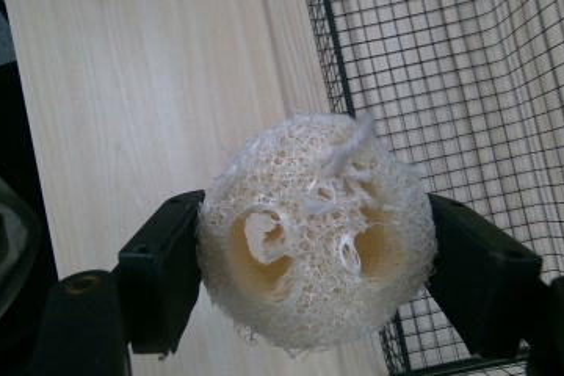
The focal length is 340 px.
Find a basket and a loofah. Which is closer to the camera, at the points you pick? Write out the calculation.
Basket: pixel (473, 77), depth ≈ 27.2 cm
Loofah: pixel (317, 242), depth ≈ 7.3 cm
Depths: 7.3 < 27.2
Closer to the camera: loofah
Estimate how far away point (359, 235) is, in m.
0.077
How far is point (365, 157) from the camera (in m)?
0.071
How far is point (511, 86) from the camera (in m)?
0.270
